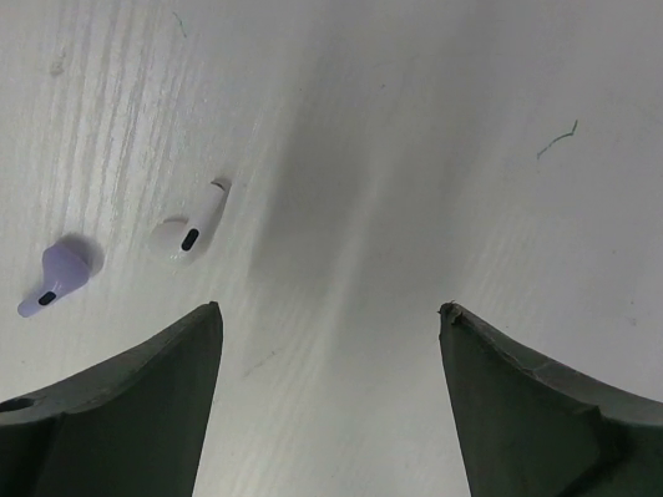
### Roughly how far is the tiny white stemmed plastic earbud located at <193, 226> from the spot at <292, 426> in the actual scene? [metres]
0.093 metres

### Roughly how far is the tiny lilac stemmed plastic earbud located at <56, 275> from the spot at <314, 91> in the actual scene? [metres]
0.103 metres

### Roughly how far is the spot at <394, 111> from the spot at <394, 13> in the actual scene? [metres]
0.029 metres

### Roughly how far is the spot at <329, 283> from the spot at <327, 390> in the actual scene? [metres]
0.047 metres

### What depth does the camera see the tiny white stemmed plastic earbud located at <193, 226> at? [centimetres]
16.6 centimetres

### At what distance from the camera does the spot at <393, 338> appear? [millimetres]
188 millimetres

